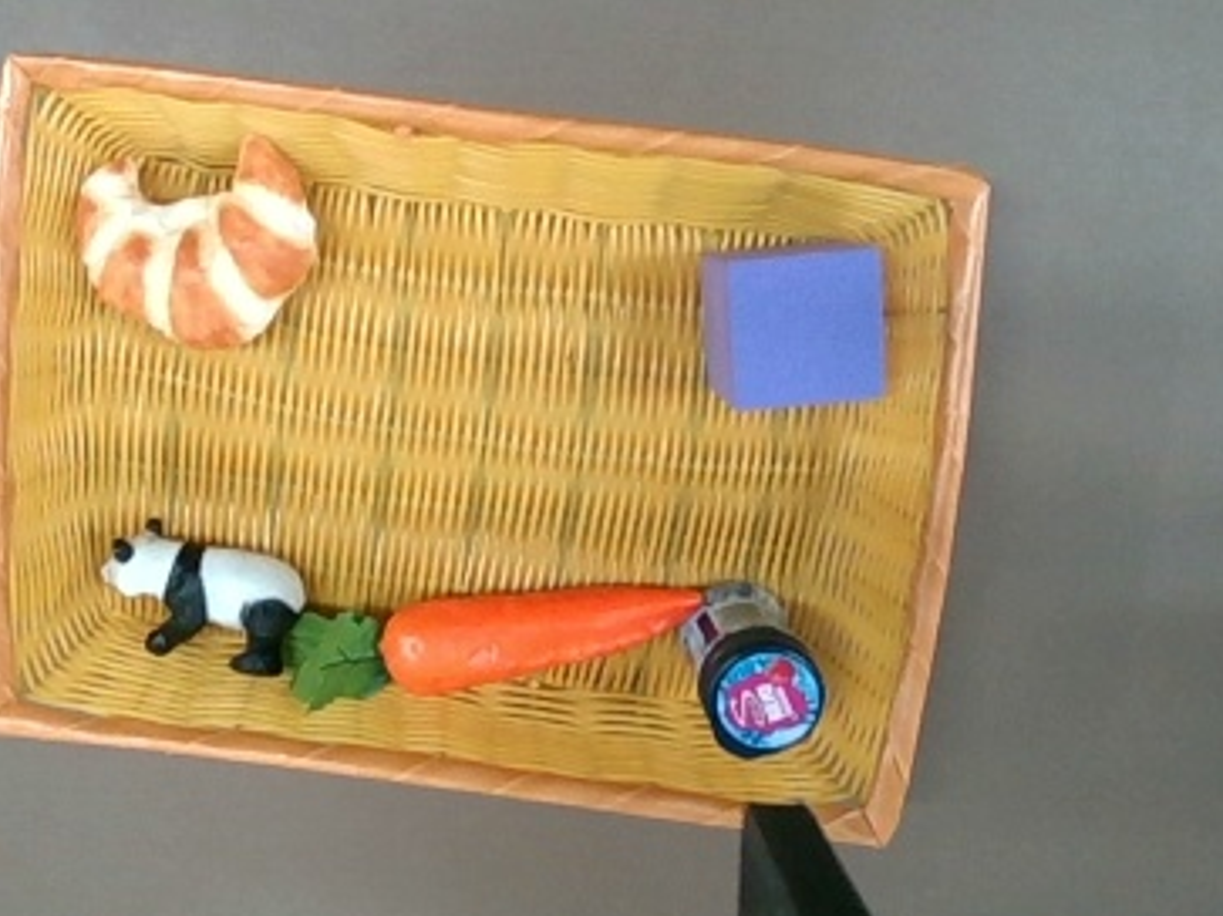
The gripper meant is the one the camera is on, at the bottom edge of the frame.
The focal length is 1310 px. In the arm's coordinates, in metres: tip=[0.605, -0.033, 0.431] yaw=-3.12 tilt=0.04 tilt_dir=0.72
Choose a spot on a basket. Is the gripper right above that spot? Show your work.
Basket: at (476, 409)
Going straight down, the gripper lands at: (447, 417)
Gap right in the picture: about 0.014 m
Gap up in the picture: about 0.004 m
Picture right, in the arm's axes = (cos(yaw), sin(yaw)) = (cos(-3.12), sin(-3.12)) = (-1.000, -0.022)
Picture up, in the arm's axes = (-sin(yaw), cos(yaw)) = (0.022, -1.000)
Move = gap right * picture right + gap up * picture up = 0.014 * (-1.000, -0.022) + 0.004 * (0.022, -1.000) = (-0.014, -0.004) m
Goal = tip + move = (0.605, -0.033) + (-0.014, -0.004) = (0.591, -0.037) m
Distance to move = sqrt((-0.014)^2 + (-0.004)^2) = 0.015 m
Lined up (within 0.02 m)? 0.015 < 0.02, so yes
